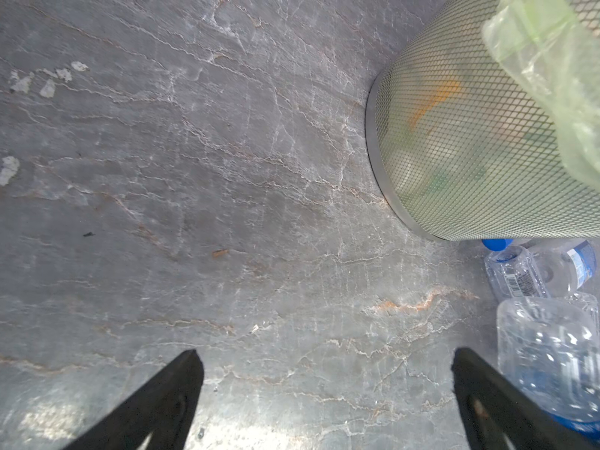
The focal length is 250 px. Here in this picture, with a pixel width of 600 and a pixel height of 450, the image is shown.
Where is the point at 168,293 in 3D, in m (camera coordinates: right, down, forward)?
(-0.084, 0.041, 0.171)

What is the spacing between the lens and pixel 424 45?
0.663 feet

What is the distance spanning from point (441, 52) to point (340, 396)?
27.1 centimetres

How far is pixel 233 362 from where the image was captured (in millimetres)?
182

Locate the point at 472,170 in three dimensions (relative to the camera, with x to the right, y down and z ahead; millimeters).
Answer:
(130, -38, 179)

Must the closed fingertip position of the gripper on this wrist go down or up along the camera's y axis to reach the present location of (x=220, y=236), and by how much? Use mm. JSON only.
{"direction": "up", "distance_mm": 42}

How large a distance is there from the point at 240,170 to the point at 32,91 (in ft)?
0.39

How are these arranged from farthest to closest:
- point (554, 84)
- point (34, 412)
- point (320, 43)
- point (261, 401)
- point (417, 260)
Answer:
point (417, 260) → point (320, 43) → point (261, 401) → point (34, 412) → point (554, 84)

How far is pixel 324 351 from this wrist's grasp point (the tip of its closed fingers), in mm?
128

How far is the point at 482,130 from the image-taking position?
0.538ft

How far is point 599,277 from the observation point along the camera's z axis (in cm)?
52.9

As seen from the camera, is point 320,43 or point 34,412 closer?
point 34,412

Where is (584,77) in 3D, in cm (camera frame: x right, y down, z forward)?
(12.9, -6.3, 10.3)

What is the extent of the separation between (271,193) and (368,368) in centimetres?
17.0

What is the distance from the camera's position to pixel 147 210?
17.2cm

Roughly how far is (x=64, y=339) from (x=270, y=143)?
6.76 inches

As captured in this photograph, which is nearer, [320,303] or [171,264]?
[171,264]

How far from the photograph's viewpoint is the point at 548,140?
134 millimetres

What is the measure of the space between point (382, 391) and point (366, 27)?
1.172 ft

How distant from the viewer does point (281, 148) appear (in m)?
0.22

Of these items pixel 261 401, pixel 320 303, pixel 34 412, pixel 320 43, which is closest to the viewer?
pixel 34 412

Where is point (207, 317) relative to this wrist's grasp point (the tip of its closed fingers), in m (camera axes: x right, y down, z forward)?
(-0.069, 0.009, 0.084)

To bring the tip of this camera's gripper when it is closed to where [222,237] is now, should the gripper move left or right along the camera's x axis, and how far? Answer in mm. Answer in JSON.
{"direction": "left", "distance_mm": 63}

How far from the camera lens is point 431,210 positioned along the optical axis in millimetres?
227

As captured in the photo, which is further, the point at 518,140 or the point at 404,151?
the point at 404,151

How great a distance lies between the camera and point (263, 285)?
19.7 centimetres

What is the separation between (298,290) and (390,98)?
0.607 ft
